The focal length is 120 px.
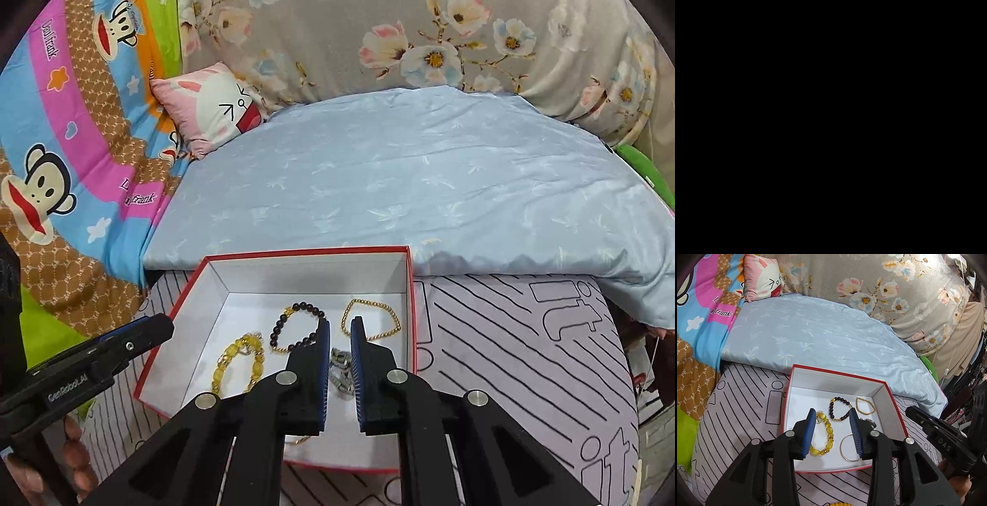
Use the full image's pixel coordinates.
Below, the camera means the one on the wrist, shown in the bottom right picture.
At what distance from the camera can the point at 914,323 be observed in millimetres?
832

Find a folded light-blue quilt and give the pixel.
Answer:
(822,335)

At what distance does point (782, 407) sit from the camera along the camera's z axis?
0.218m

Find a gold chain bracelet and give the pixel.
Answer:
(866, 407)

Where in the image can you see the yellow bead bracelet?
(828, 435)

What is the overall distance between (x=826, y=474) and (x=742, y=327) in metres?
0.454

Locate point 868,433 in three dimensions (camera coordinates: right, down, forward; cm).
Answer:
(2.7, 3.9, 7.8)

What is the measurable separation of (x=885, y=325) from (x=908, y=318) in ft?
0.827

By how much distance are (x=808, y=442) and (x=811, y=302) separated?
2.808ft

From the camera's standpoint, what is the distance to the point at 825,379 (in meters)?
0.254

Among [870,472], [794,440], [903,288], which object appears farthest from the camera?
[903,288]

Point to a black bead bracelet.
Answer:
(839, 411)

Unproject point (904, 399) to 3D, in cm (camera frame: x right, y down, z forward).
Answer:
(26.6, 7.3, 37.8)

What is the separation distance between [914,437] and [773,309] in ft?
2.464

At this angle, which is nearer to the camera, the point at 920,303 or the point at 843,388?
the point at 843,388

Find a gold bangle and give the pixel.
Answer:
(849, 449)

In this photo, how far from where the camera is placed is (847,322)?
0.649 m

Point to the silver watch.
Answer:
[871,422]

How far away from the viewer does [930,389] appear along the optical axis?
512mm

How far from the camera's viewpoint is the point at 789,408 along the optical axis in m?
0.221

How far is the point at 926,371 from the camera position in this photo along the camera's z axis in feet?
2.352

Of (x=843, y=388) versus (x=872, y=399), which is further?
(x=872, y=399)

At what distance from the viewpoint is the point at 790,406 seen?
225 mm
